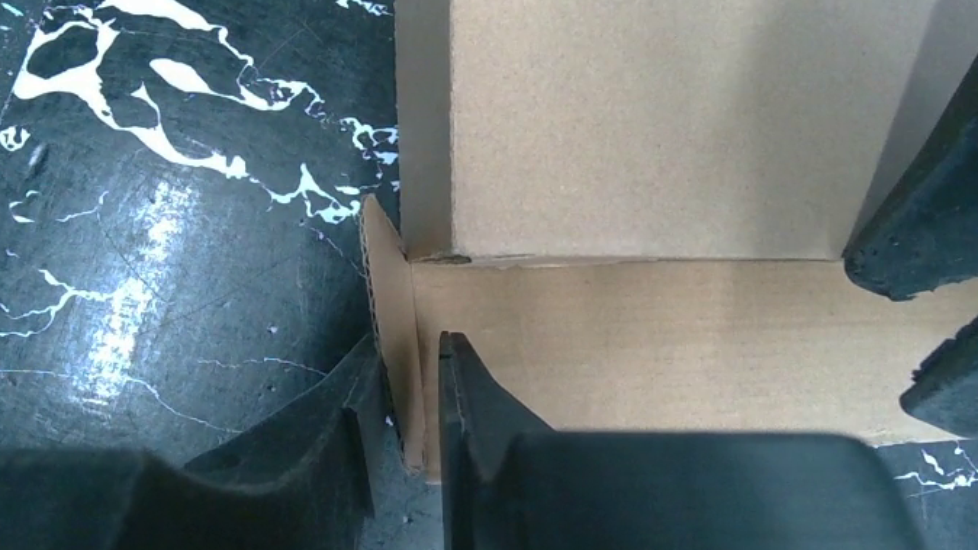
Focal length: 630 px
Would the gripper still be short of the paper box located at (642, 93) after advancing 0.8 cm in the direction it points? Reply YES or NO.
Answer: YES.
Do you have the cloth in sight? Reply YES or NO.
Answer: NO.
